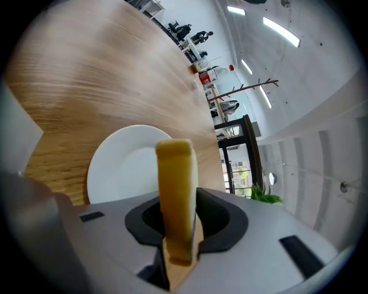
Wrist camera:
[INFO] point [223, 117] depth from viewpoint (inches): 59.1
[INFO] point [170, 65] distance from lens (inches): 9.4
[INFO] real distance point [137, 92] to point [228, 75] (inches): 262.2
